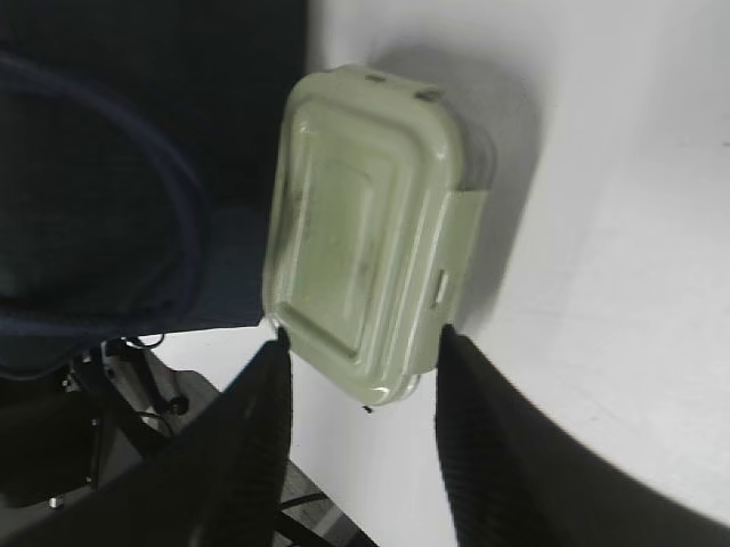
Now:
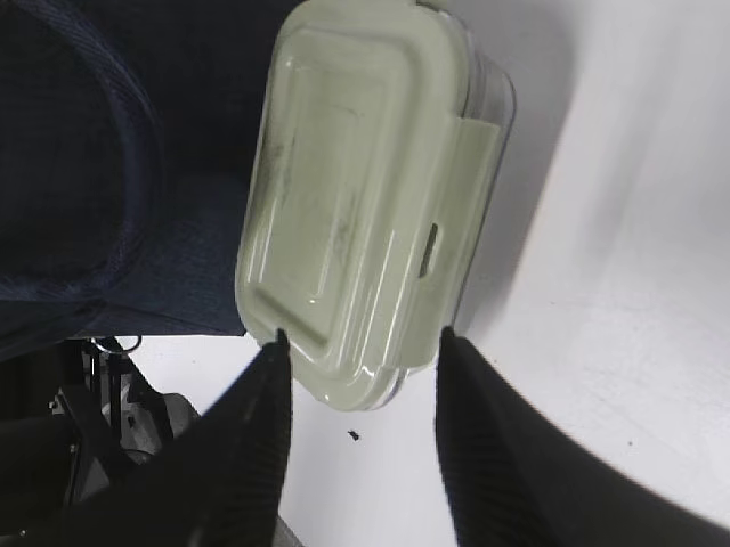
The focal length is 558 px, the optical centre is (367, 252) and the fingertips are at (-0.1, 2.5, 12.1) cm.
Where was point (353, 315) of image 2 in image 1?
[377, 336]
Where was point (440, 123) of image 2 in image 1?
[443, 196]
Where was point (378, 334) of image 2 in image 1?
[399, 352]
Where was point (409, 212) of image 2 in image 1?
[420, 261]
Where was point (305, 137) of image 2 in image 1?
[322, 189]
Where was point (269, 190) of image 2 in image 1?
[293, 228]
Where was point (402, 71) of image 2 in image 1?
[407, 150]
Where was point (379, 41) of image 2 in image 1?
[385, 124]
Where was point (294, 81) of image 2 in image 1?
[309, 143]
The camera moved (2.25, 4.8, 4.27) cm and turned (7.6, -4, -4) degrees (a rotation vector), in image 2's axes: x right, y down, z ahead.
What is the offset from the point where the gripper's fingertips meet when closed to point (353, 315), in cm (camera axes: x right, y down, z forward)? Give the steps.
Same point in image 1: (377, 336)
Lens distortion: small
With the camera's turn undone = (377, 336) rotated by (-7.6, 4, 4) degrees = (408, 416)
Shift in y = 416 − 315 = 101 px
Pixels from centre = 416 − 252 = 164 px
Depth = (focal length × move down − pixels from centre × move ahead) / shift = (558 × 4.8 − 164 × 4.27) / 101 = (2678.4 − 700.28) / 101 = 1978.12 / 101 = 19.6 cm
Right of the camera = (x − centre x) × depth / focal length = (353 − 367) × 19.6 / 558 = -0.5 cm
Down from the camera = (y − centre y) × depth / focal length = (315 − 252) × 19.6 / 558 = 2.2 cm
Offset = (right, down, depth) − fingertips = (-0.5, 2.2, 19.6) − (-0.1, 2.5, 12.1) = (-0.4, -0.3, 7.5) cm
Between the fingers? no
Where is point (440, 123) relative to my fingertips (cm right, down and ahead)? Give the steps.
Same point in image 1: (443, 196)
Lens distortion: small
With the camera's turn undone = (443, 196) rotated by (-7.6, 4, 4) degrees = (484, 277)
Shift in y = 277 − 123 = 154 px
Pixels from centre = 277 − 252 = 25 px
Depth = (focal length × move down − pixels from centre × move ahead) / shift = (558 × 4.8 − 25 × 4.27) / 154 = (2678.4 − 106.75) / 154 = 2571.65 / 154 = 16.7 cm
Right of the camera = (x − centre x) × depth / focal length = (440 − 367) × 16.7 / 558 = 2.2 cm
Down from the camera = (y − centre y) × depth / focal length = (123 − 252) × 16.7 / 558 = -3.9 cm
Offset = (right, down, depth) − fingertips = (2.2, -3.9, 16.7) − (-0.1, 2.5, 12.1) = (2.3, -6.4, 4.6) cm
Between the fingers? no
